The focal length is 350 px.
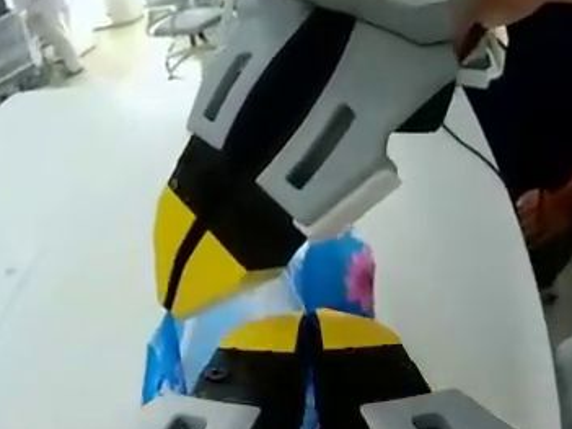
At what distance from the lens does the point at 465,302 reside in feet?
0.923

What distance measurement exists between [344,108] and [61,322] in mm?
359

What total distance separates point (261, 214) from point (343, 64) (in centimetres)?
5.0

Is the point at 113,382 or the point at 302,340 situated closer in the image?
the point at 302,340

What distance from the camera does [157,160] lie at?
0.461 meters

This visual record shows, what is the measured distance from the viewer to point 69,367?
26.2cm

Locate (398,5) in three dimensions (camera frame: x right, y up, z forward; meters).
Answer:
(0.025, 0.045, 0.063)

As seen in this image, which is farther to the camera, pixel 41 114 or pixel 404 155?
pixel 41 114

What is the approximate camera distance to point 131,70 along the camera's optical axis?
2.562 m

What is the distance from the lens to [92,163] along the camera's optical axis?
0.470 m

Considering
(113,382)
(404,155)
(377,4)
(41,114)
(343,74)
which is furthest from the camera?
(41,114)

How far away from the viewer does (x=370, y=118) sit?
85 millimetres

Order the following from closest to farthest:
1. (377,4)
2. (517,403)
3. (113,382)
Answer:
(377,4) < (517,403) < (113,382)

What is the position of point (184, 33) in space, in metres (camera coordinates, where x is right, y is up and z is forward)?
(-0.724, 1.215, 2.066)

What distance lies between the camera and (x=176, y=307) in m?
0.123

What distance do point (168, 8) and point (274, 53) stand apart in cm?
247.7

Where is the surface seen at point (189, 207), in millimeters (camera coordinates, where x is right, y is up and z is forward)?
(-33, 2, 115)

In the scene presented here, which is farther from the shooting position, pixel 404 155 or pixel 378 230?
pixel 404 155

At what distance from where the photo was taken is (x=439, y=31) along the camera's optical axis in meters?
0.067

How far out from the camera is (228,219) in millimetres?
108

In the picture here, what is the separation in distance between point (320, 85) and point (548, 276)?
75.0 cm

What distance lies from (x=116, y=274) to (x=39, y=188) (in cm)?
25.1

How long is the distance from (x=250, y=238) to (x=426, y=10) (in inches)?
3.11
